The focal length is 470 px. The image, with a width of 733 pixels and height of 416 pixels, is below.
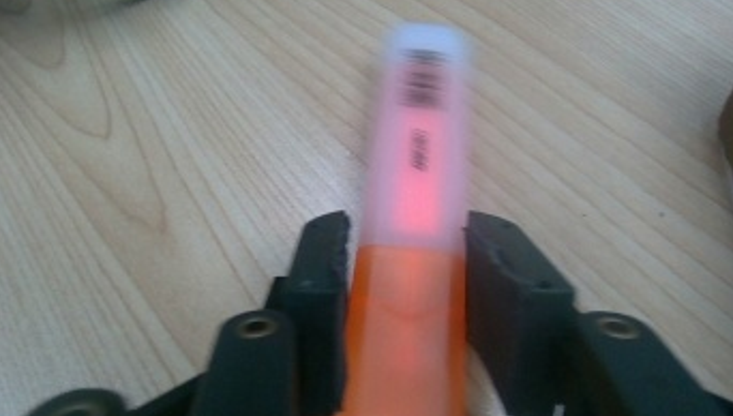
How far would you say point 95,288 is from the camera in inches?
4.44

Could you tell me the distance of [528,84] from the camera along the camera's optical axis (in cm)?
14.9

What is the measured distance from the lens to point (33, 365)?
0.10 metres

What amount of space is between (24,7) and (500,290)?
0.20 meters

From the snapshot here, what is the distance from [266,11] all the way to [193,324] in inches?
4.60

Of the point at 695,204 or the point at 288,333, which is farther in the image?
the point at 695,204

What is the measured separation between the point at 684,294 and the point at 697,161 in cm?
4.4

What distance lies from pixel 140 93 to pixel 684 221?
0.536ft

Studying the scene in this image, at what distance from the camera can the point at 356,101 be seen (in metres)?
0.15

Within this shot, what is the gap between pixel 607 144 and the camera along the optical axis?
0.14 m

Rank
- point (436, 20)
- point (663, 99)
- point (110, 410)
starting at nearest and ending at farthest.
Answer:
point (110, 410)
point (663, 99)
point (436, 20)

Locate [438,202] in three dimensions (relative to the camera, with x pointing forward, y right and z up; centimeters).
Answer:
(9.6, 1.5, 0.1)

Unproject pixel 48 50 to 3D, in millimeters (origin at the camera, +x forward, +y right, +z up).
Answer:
(161, -109, 54)

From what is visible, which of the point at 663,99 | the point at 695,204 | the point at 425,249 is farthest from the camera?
the point at 663,99

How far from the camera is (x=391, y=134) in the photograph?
0.355ft

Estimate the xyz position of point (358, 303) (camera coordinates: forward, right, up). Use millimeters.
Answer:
(86, -1, -18)

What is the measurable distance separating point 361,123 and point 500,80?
0.158 ft

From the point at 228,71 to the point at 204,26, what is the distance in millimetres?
26

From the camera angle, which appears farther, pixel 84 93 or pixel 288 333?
pixel 84 93

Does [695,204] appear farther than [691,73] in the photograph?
No

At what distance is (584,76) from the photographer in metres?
0.15

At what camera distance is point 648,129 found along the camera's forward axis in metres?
0.14

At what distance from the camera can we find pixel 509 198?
4.97 inches
